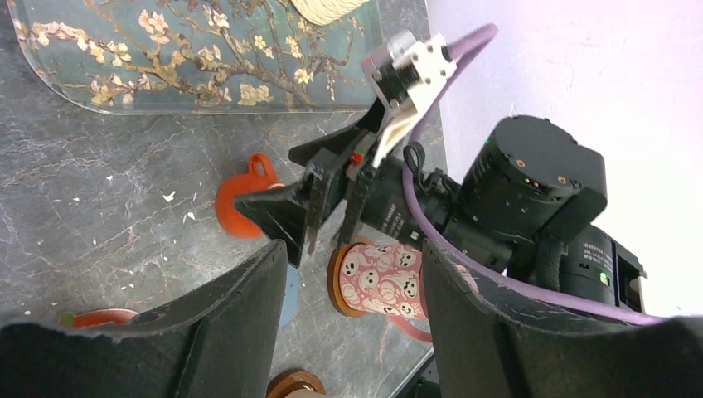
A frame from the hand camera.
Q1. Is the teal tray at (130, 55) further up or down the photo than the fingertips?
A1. up

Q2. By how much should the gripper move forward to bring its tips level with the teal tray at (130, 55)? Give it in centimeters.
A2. 18.6cm

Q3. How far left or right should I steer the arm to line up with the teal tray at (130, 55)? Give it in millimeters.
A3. 176mm to the left

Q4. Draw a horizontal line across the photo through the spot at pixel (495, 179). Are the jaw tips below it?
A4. yes

